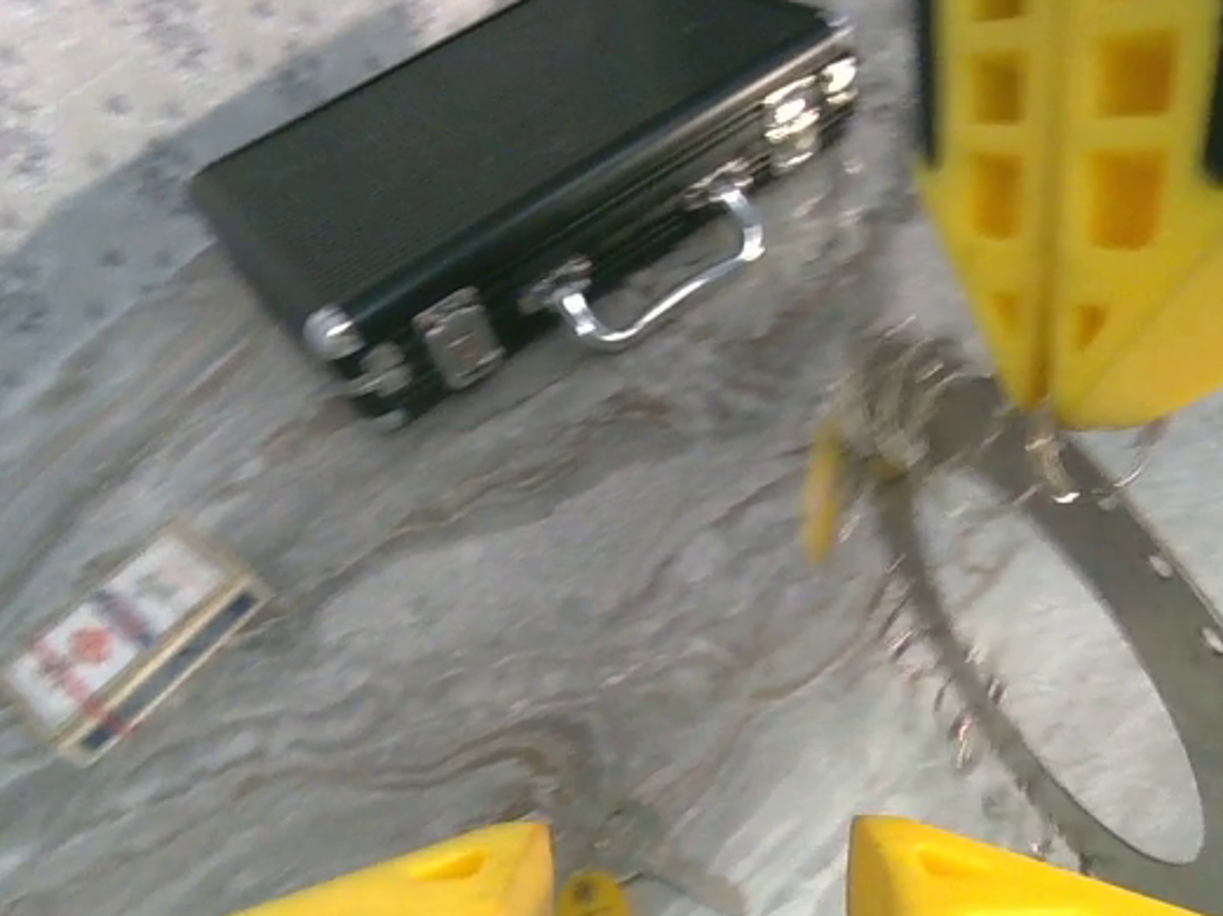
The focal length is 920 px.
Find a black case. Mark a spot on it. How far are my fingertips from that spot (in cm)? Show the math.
Where the fingertips would meet: at (695, 872), depth ≈ 9.3 cm
Black case: at (444, 212), depth ≈ 39.9 cm
Ahead = object depth - fingertip depth = 39.9 - 9.3 = 30.6 cm
Right of the fingertips ≈ -10.5 cm
Down from the fingertips ≈ -17.1 cm
Distance = sqrt(ahead^2 + right^2 + down^2) = sqrt(30.6^2 + (-10.5)^2 + (-17.1)^2) = 36.6 cm
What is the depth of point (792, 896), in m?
0.257
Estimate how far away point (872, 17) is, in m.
0.568
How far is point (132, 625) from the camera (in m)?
0.350
